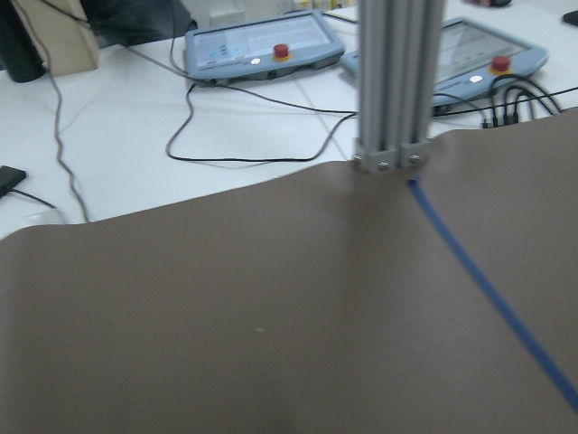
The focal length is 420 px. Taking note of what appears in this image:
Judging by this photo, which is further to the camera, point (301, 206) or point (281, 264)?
point (301, 206)

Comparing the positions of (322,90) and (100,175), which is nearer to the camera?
(100,175)

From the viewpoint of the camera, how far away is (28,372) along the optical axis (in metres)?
0.281

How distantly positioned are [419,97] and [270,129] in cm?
29.7

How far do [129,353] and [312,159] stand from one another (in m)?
0.361

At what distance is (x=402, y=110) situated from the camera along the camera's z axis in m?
0.381

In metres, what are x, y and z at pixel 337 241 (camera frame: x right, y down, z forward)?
(0.040, 0.019, 0.349)

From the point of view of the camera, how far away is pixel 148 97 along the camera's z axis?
736mm

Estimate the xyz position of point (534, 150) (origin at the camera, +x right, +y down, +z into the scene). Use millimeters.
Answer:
(248, -69, 424)

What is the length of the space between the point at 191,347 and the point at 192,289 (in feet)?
0.160

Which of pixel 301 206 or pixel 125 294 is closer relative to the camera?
pixel 125 294

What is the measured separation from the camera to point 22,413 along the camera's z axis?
0.856 ft

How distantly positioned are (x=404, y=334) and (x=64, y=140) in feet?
1.982

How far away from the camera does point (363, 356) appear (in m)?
0.276

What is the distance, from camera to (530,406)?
24.8cm

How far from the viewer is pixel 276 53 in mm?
752

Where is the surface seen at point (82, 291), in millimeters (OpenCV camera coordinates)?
(-161, 57, 326)

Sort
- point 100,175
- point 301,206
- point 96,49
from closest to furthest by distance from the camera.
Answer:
1. point 301,206
2. point 100,175
3. point 96,49

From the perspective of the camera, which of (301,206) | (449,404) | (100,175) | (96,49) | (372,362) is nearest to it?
(449,404)

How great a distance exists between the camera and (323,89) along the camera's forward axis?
0.713 m

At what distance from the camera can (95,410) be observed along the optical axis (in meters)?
0.260

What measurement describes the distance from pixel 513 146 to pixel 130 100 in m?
0.604

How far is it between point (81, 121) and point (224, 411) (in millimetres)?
602
